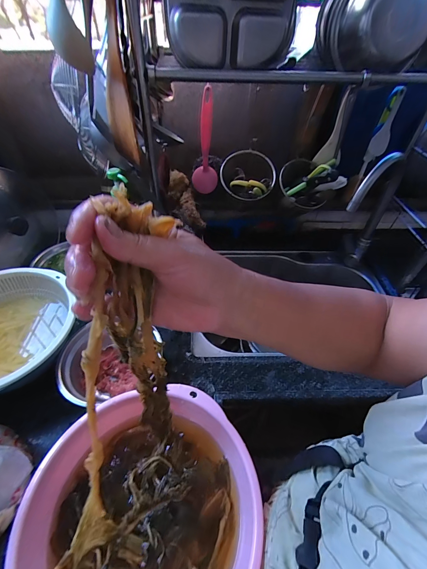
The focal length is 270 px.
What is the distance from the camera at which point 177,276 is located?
7.49 inches

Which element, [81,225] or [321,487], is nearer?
[81,225]

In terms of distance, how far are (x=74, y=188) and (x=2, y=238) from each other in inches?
8.77

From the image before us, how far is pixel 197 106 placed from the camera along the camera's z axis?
63.1cm

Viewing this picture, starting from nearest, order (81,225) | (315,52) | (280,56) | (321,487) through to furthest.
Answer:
(81,225)
(321,487)
(280,56)
(315,52)

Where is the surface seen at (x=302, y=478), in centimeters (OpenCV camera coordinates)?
(10.2, 22.2, 30.9)

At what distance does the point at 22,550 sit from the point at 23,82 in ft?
2.69

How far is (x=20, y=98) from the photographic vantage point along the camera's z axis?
2.036 ft

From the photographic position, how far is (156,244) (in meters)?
0.18

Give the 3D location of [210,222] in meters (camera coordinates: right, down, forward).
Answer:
(-0.008, -0.183, 0.803)

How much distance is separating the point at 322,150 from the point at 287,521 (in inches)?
28.38

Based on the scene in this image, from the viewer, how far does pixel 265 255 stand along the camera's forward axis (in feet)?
2.73

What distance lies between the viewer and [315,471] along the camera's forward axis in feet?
1.01

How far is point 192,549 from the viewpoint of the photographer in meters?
0.35

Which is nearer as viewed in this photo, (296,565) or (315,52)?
(296,565)

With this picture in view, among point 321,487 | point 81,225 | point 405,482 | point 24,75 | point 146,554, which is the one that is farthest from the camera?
point 24,75

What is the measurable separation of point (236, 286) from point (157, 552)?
36.6 centimetres

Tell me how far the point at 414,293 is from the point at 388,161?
1.133 feet

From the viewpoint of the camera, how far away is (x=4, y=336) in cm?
54.6

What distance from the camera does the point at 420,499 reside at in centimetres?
18.3

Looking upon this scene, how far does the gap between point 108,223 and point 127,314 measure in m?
0.08

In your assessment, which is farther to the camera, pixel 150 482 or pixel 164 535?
pixel 150 482

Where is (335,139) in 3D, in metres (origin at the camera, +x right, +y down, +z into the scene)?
(0.292, -0.346, 0.649)
